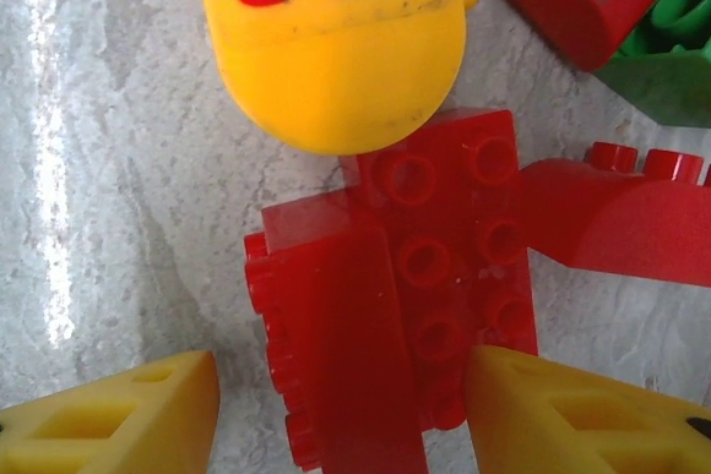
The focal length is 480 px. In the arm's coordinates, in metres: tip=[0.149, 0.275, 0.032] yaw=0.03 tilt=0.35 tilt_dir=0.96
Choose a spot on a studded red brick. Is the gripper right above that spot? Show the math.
Studded red brick: pixel (445, 288)
Where the gripper would land: (341, 371)
Gap right in the image ≈ 0.021 m
Gap up in the image ≈ 0.016 m
Image right, in the arm's axes = (cos(yaw), sin(yaw)) = (cos(0.03), sin(0.03)) = (1.000, 0.030)
Image up, in the arm's axes = (-sin(yaw), cos(yaw)) = (-0.030, 1.000)
Move = gap right × image right + gap up × image up = 0.021 × (1.000, 0.030) + 0.016 × (-0.030, 1.000) = (0.021, 0.017) m
New position = tip + move = (0.149, 0.275) + (0.021, 0.017) = (0.170, 0.292) m
Length of the move = √(0.021² + 0.017²) = 0.027 m
Lined up (within 0.02 m)? 0.027 ≥ 0.02, so no
